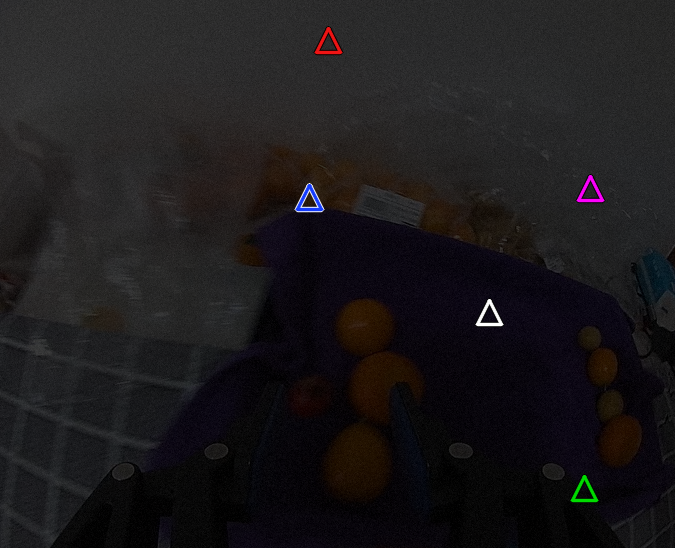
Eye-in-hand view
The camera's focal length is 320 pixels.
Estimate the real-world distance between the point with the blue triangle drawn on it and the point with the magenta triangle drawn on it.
31 centimeters
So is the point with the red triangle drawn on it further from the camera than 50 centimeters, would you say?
No
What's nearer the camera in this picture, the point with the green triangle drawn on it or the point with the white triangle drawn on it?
The point with the green triangle drawn on it
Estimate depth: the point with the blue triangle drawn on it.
28 centimeters
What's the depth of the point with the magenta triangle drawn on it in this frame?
27 centimeters
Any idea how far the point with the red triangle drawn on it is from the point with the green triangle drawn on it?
44 centimeters
